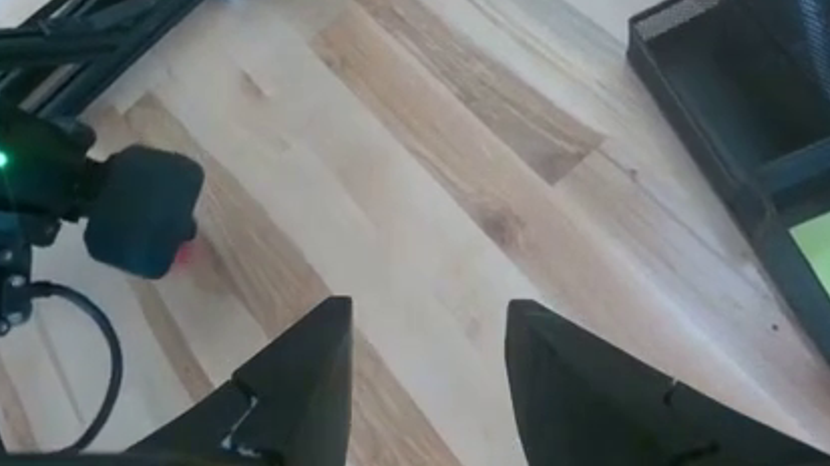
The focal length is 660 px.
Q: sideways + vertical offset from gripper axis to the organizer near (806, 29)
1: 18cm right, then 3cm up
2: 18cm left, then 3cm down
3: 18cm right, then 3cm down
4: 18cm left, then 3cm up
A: 1
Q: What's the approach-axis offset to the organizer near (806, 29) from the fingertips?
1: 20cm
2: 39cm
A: 1
